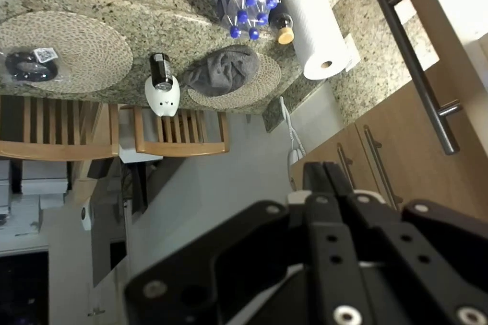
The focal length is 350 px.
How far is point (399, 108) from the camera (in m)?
0.736
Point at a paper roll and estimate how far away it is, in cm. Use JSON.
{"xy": [86, 209], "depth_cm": 326.2}
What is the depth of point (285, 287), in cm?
8.9
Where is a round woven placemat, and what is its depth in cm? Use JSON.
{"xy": [90, 46], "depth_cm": 103.5}
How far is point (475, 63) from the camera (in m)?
0.269
